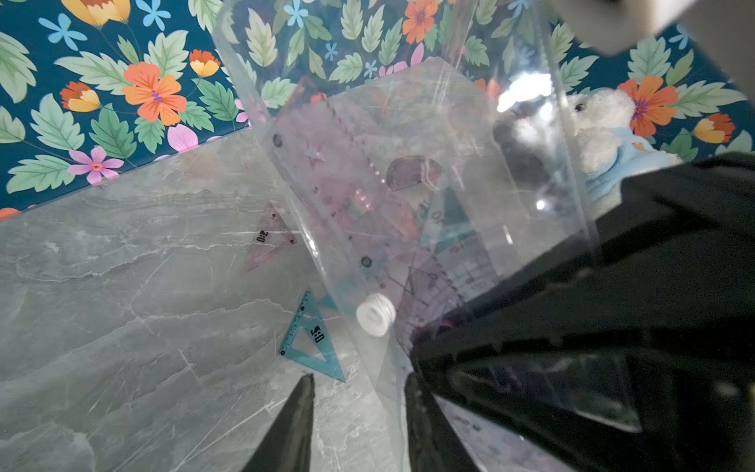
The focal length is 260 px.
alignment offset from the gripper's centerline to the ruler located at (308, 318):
left: 7cm, down: 13cm
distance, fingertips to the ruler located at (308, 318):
23cm
